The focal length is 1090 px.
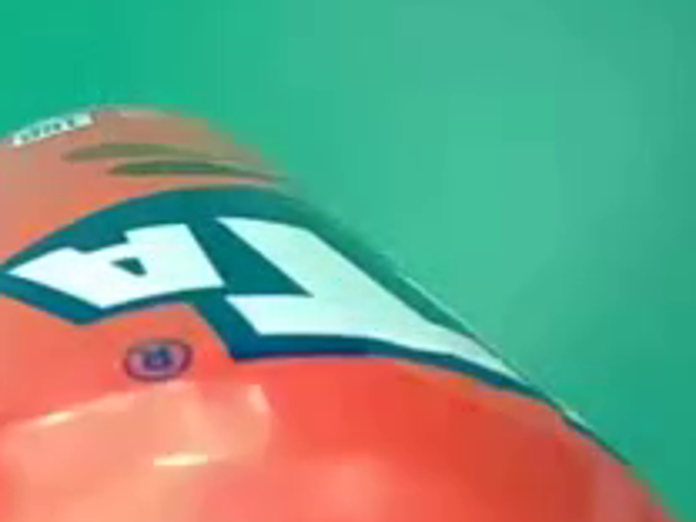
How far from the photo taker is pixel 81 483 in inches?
2.40

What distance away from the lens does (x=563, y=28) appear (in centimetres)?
29.5

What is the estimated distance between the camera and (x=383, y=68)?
0.289 m

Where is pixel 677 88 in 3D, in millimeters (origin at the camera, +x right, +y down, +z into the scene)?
(77, -41, 296)

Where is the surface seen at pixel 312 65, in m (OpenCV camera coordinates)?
(-0.011, -0.049, 0.287)

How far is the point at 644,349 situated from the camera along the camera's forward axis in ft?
0.945

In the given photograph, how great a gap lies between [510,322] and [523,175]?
0.037 meters

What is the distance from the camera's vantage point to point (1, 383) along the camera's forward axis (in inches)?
2.74

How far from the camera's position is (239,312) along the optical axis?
75mm

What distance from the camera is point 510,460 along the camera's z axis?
0.068 metres

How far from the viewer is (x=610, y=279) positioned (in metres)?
0.289

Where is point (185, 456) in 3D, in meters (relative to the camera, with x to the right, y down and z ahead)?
(-0.009, 0.011, 0.062)

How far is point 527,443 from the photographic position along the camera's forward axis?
0.070 m
